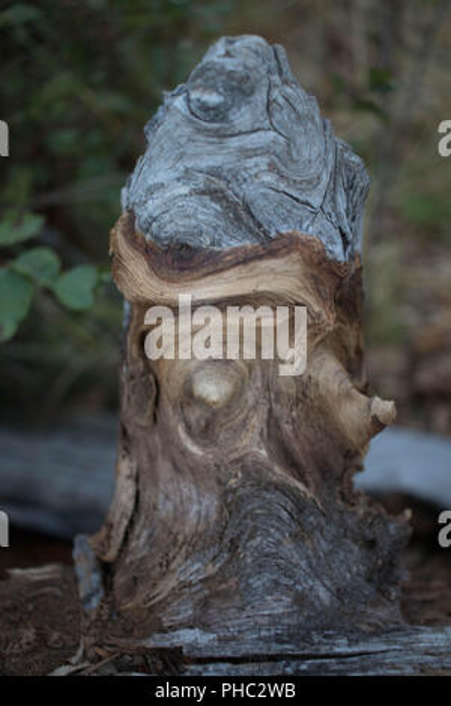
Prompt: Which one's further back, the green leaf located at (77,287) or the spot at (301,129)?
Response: green leaf located at (77,287)

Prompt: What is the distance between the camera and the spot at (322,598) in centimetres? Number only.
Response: 62

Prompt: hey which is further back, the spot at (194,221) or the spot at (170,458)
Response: spot at (170,458)

